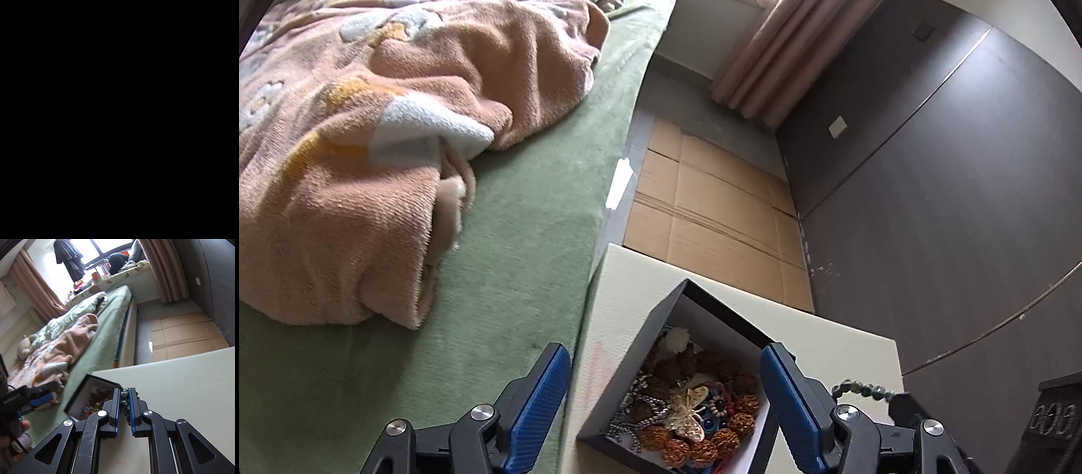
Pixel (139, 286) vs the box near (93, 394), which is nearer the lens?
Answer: box near (93, 394)
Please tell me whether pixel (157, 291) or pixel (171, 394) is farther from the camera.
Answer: pixel (157, 291)
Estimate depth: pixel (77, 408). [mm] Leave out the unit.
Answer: 247
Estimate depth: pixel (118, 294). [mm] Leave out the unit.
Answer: 984
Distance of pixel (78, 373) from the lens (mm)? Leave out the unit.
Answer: 393
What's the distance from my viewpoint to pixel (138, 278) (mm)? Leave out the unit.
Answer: 1246
